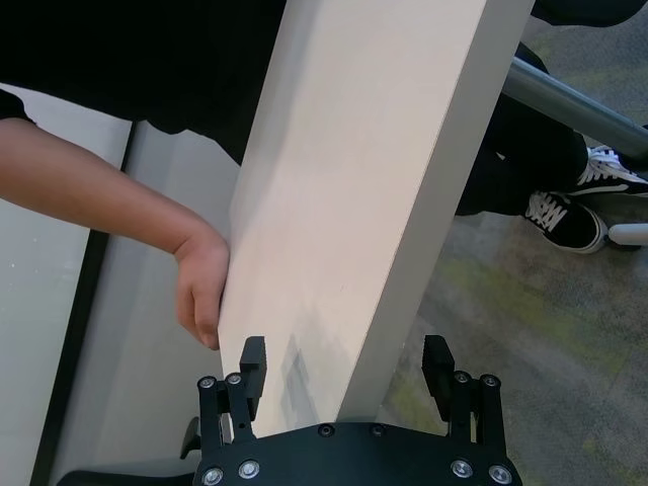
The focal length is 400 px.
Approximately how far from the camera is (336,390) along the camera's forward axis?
5.43 inches

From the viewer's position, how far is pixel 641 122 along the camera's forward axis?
82.7cm

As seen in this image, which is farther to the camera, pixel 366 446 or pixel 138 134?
pixel 138 134

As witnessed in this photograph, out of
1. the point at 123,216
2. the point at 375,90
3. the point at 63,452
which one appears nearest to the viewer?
the point at 375,90

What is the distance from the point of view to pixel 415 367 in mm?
1288

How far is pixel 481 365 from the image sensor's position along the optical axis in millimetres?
1053

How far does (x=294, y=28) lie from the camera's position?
0.357m

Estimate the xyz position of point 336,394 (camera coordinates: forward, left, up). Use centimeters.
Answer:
(13.7, -0.6, -5.1)

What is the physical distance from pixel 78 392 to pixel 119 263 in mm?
481

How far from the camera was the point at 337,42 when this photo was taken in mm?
223

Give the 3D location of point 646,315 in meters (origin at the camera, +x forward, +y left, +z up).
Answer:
(0.736, -0.612, -0.128)

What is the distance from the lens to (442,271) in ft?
4.196

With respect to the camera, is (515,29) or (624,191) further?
(624,191)

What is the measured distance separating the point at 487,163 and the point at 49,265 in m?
1.249

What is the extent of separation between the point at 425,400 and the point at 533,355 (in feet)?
1.296

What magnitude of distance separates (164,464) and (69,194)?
1.519 metres

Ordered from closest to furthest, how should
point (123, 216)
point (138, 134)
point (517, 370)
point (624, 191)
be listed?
point (123, 216)
point (624, 191)
point (517, 370)
point (138, 134)

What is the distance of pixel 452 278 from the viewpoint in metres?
1.232

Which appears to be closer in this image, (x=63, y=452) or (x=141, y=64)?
(x=141, y=64)

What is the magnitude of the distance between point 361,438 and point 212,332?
297mm

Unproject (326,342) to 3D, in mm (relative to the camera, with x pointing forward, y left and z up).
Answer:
(153, -3, -37)

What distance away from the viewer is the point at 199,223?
41.2 centimetres

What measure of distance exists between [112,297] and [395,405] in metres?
1.007
